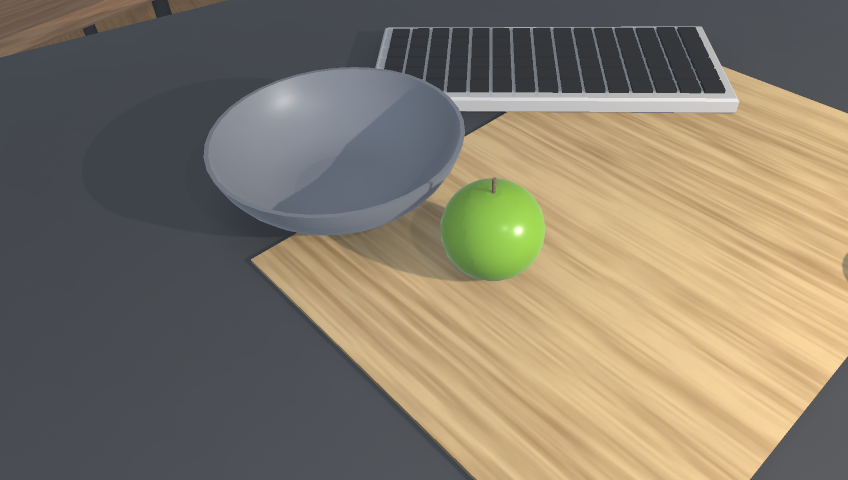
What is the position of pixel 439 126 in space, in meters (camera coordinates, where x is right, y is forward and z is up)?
(0.011, 0.488, 0.084)

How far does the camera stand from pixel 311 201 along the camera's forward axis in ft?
1.557

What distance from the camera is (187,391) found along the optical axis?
0.370 m

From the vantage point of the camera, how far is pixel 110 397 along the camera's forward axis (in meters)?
0.369

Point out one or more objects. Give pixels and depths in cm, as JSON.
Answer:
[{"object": "bowl", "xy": [335, 149], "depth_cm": 51.8}]

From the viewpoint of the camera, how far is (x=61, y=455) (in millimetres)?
344

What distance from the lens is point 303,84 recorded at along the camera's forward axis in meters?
0.517

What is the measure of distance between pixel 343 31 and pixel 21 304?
403 mm

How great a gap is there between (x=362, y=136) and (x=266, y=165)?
79mm

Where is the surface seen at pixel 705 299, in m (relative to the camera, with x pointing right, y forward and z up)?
(0.169, 0.399, -0.036)

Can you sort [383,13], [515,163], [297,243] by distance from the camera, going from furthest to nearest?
1. [383,13]
2. [515,163]
3. [297,243]

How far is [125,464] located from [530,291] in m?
0.244

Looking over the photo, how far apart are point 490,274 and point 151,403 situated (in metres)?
0.203

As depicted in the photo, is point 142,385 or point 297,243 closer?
point 142,385

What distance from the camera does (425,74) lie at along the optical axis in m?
0.578

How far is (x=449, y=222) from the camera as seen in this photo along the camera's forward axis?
0.392 metres

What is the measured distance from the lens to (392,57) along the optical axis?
596mm

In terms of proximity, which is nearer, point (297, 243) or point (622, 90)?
point (297, 243)
